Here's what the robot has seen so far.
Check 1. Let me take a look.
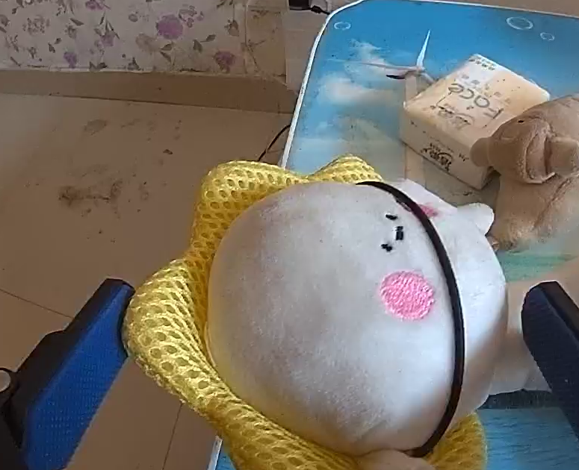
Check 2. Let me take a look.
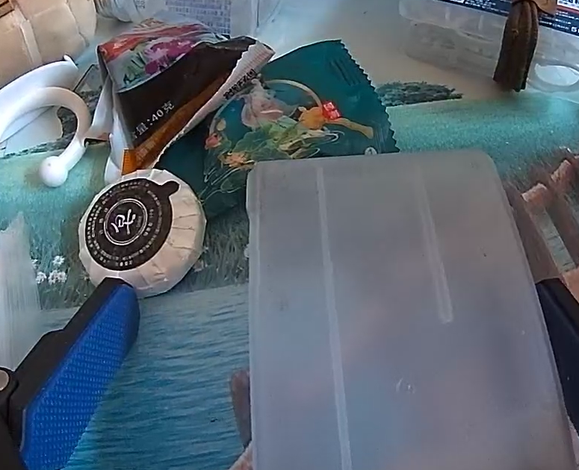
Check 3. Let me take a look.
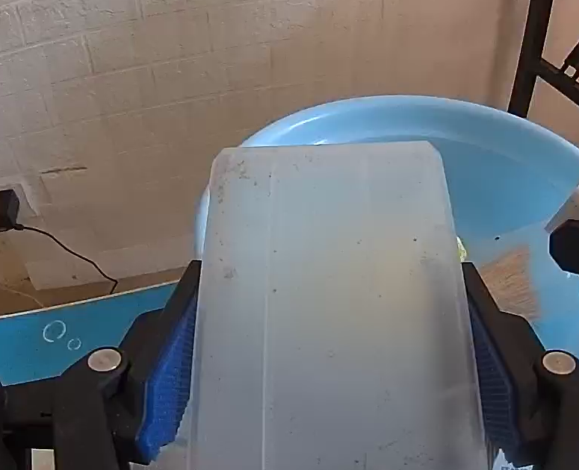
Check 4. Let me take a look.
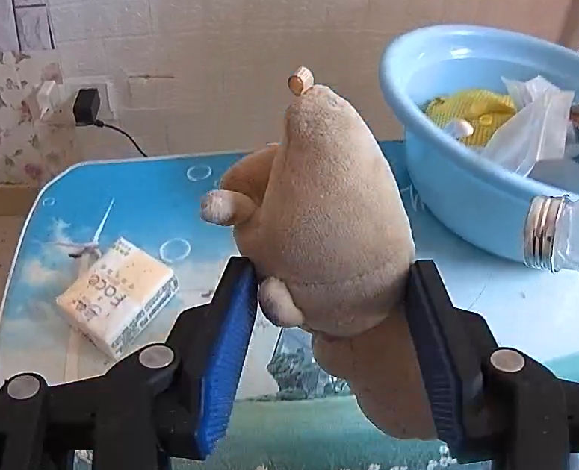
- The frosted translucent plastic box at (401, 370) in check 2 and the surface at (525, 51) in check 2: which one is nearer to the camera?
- The frosted translucent plastic box at (401, 370) in check 2 is nearer.
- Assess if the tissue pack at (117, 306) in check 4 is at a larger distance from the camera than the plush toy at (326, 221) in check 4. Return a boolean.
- true
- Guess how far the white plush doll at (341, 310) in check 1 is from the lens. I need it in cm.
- That's 8.7 centimeters.
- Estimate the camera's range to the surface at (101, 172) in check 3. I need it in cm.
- About 78.4 centimeters from the camera.
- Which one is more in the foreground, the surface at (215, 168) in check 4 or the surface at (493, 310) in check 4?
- the surface at (493, 310) in check 4
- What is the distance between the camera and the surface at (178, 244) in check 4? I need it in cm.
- Maybe 31.0 centimeters.
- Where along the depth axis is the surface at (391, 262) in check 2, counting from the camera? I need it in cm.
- The depth is 9.6 centimeters.
